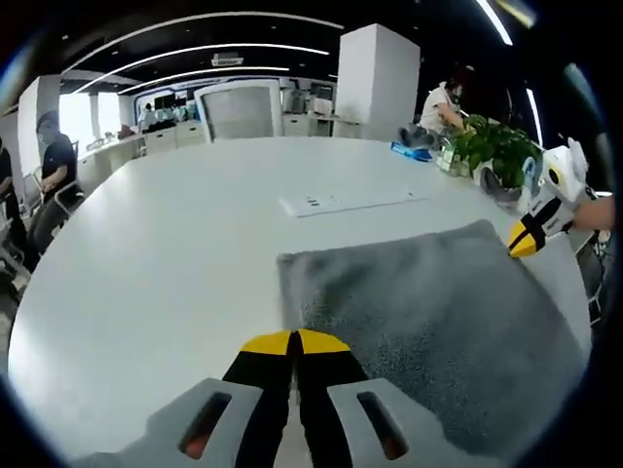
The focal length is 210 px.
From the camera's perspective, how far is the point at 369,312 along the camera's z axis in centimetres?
13.0

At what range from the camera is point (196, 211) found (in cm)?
25.0

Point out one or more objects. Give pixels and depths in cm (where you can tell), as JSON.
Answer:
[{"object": "white table", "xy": [146, 263], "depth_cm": 16.5}, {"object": "potted plant", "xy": [496, 156]}]

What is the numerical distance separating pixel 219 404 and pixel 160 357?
8.7cm

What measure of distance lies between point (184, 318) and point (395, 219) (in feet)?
0.871

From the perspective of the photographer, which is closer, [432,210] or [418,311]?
[418,311]

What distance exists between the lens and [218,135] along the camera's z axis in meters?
0.943

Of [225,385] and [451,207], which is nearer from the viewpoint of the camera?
[225,385]

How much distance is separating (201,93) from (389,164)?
0.894 meters

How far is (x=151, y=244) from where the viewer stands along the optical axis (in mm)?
190

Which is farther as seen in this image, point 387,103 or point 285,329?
point 387,103

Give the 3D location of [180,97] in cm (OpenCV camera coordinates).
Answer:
(-345.8, -399.6, 412.0)

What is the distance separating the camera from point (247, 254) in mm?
188

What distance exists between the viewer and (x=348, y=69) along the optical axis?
8.909ft

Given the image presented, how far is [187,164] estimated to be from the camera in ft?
1.428

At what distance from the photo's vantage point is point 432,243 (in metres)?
0.180

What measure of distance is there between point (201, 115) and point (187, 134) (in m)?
1.389

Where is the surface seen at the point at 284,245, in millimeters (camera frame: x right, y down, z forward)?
(-17, 8, 203)
